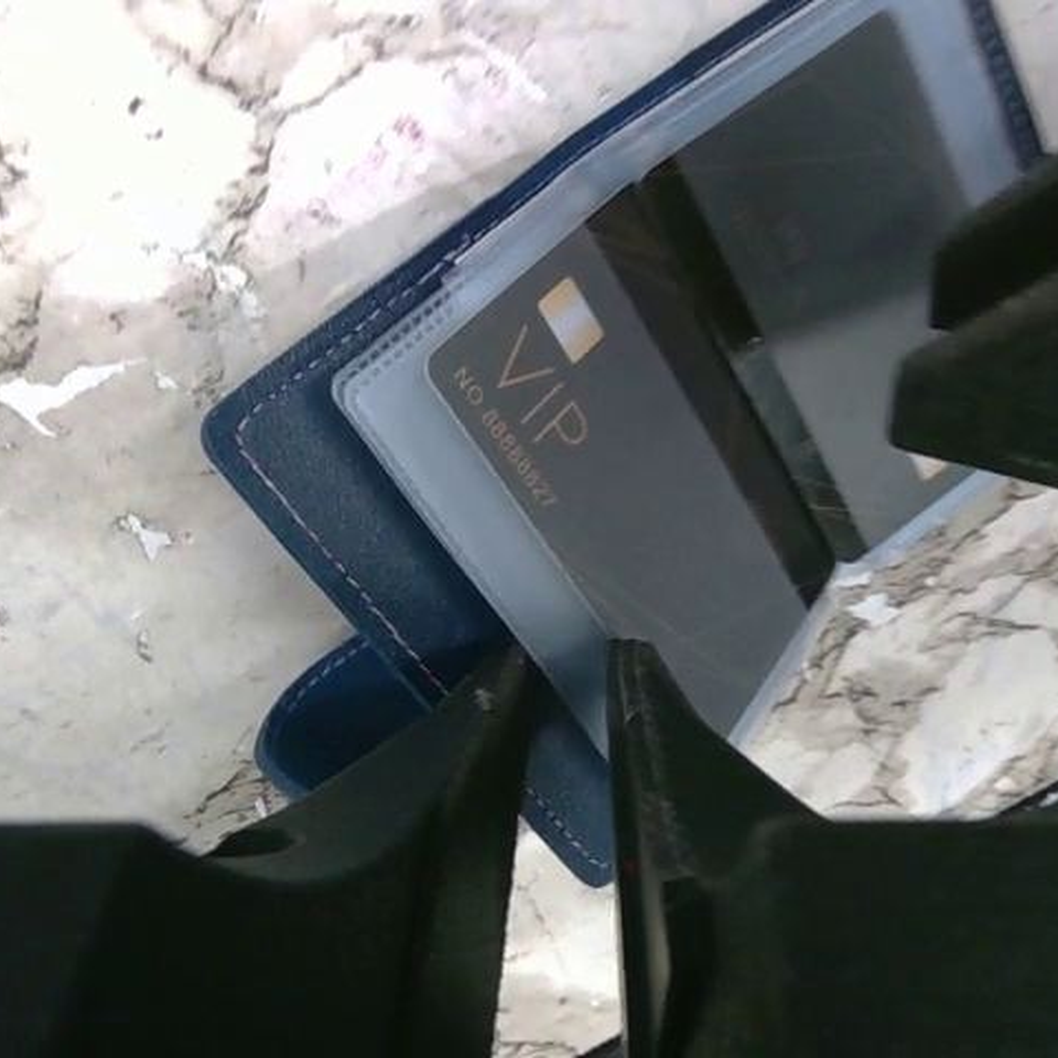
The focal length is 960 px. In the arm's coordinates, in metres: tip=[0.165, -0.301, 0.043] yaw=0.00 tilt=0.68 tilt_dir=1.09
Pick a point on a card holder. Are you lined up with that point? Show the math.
Card holder: pixel (314, 519)
Where the gripper would land, going straight down: (565, 656)
Gap right in the image ≈ -0.036 m
Gap up in the image ≈ 0.025 m
Image right, in the arm's axes = (cos(yaw), sin(yaw)) = (cos(0.00), sin(0.00)) = (1.000, 0.000)
Image up, in the arm's axes = (-sin(yaw), cos(yaw)) = (0.000, 1.000)
Move = gap right × image right + gap up × image up = -0.036 × (1.000, 0.000) + 0.025 × (0.000, 1.000) = (-0.036, 0.025) m
Target = tip + move = (0.165, -0.301) + (-0.036, 0.025) = (0.129, -0.276) m
Distance to move = √((-0.036)² + 0.025²) = 0.044 m
Lined up (within 0.02 m)? 0.044 ≥ 0.02, so no
